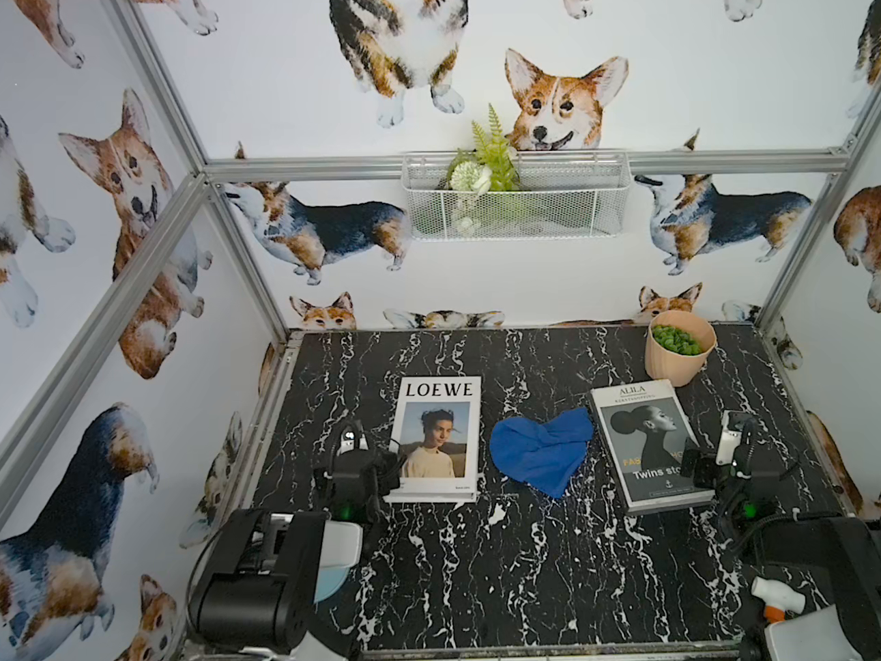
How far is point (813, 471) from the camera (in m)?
1.00
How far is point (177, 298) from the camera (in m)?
0.87
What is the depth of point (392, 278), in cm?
116.4
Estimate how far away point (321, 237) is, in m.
1.08
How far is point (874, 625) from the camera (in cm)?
45.1
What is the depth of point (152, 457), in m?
0.79
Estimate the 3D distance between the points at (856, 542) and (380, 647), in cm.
66.9
